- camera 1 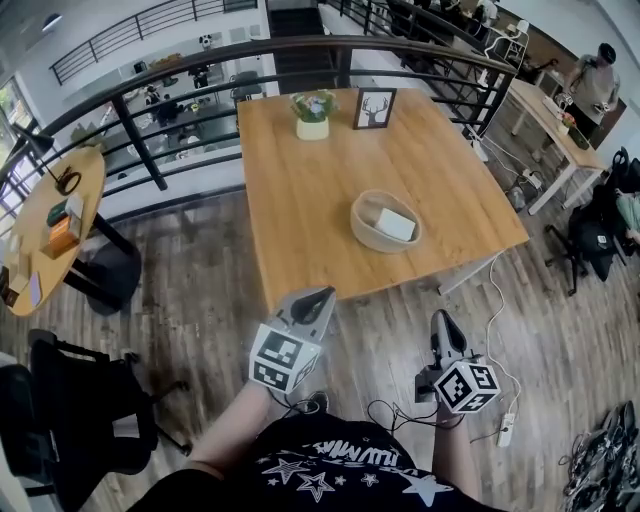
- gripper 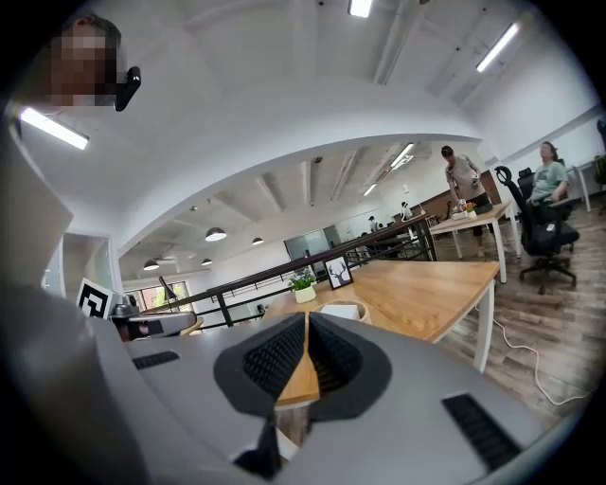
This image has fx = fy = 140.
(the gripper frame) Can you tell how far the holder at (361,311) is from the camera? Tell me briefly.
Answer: 0.38 m from the camera.
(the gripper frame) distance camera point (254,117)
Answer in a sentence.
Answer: It's about 1.55 m away.
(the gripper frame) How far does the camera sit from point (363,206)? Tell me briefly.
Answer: 6.39 m.
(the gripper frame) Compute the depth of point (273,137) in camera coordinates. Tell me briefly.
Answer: Estimated at 1.51 m.
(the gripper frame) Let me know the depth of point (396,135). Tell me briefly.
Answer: About 1.54 m.
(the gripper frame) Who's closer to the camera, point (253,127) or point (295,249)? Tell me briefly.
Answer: Going with point (253,127).
